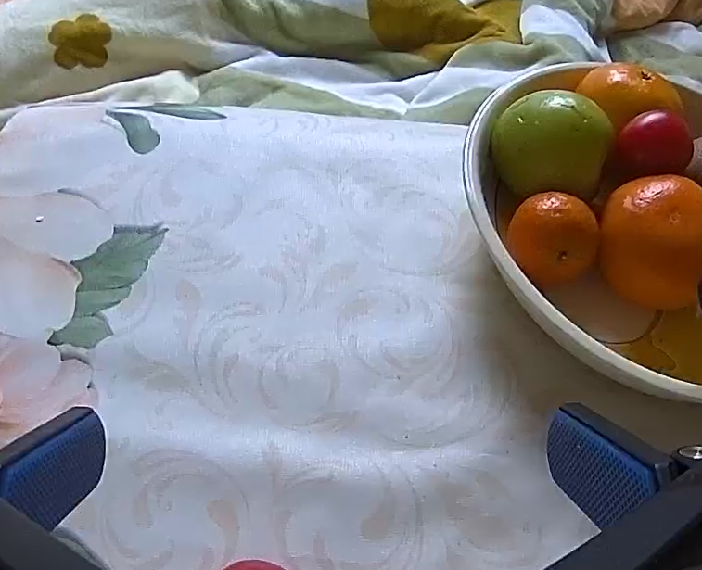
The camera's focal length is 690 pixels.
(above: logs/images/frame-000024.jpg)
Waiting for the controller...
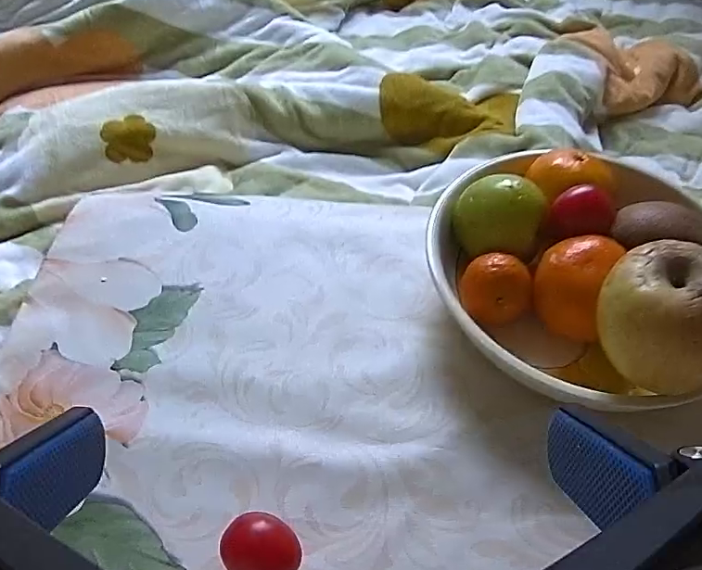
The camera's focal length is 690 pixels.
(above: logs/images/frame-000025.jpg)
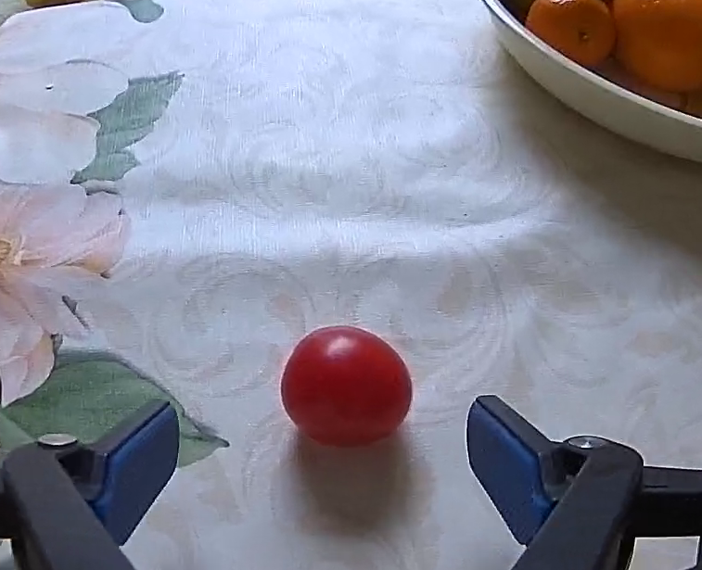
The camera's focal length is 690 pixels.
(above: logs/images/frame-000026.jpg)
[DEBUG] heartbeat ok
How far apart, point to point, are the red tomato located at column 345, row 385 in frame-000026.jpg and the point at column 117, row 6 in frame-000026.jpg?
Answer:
About 245 mm
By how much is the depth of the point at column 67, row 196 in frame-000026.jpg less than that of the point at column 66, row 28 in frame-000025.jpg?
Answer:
585 mm
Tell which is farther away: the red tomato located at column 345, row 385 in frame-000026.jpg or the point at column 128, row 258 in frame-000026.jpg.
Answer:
The point at column 128, row 258 in frame-000026.jpg
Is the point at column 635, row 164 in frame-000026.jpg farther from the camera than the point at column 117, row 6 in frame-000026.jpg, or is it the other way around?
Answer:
The point at column 117, row 6 in frame-000026.jpg
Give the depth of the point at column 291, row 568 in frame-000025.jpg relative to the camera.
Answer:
About 257 mm
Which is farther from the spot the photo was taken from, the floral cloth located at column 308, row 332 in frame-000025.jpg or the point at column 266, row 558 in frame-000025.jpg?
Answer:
The floral cloth located at column 308, row 332 in frame-000025.jpg
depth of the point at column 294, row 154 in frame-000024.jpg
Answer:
About 318 mm
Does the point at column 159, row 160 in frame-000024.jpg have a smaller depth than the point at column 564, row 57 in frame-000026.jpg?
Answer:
No
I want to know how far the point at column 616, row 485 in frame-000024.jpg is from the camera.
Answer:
About 107 mm
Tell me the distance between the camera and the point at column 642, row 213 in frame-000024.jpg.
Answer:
About 249 mm
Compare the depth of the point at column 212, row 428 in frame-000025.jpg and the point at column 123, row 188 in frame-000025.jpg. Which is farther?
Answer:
The point at column 123, row 188 in frame-000025.jpg
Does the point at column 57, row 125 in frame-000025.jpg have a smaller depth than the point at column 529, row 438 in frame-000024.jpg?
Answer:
No
